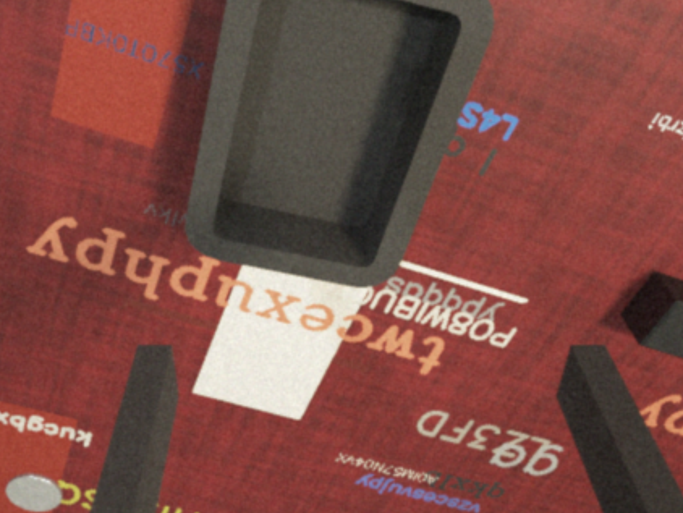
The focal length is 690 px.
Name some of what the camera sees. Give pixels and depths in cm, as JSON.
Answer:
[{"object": "coin", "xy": [34, 492], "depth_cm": 29.8}, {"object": "tray", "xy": [332, 101], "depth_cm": 20.1}]

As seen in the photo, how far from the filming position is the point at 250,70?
19.4cm

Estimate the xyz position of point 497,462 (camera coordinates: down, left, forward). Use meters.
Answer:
(0.087, -0.066, 0.302)

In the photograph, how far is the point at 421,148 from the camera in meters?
0.186

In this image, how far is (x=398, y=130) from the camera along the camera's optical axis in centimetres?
20.7

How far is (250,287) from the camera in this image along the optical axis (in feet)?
0.795

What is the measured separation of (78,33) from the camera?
0.188 metres

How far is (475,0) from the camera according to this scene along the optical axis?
0.164 m

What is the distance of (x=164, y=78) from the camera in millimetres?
197

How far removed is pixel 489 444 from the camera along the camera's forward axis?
295 mm

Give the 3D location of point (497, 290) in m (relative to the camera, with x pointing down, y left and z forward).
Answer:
(0.012, -0.055, 0.248)
